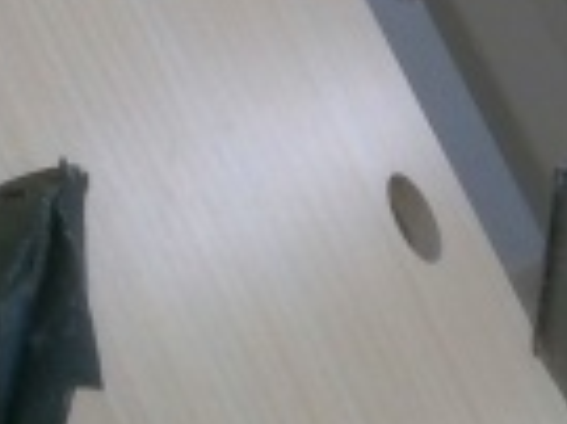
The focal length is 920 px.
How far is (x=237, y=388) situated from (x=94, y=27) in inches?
5.44

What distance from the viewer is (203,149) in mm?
354

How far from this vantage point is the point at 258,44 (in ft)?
1.39

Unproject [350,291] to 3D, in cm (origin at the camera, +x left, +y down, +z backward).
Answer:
(-2.9, 3.4, -40.4)

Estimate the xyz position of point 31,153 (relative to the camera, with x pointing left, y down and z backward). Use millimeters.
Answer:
(78, -18, -276)

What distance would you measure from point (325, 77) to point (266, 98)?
0.07 meters

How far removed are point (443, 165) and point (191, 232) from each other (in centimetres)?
27.0

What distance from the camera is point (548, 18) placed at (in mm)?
1849

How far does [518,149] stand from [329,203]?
1.59m

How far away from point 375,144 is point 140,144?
0.642ft

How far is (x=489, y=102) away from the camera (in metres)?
1.94

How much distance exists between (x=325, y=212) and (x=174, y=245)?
0.11 m

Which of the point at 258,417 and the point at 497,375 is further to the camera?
the point at 497,375

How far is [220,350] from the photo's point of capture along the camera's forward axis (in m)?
0.31

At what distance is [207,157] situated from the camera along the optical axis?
1.163 ft

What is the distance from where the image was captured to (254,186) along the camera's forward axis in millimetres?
373

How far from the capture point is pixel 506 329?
53.5cm

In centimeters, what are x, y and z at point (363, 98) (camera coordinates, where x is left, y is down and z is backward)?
(-4.3, -6.2, -50.1)

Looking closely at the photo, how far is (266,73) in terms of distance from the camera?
1.382ft
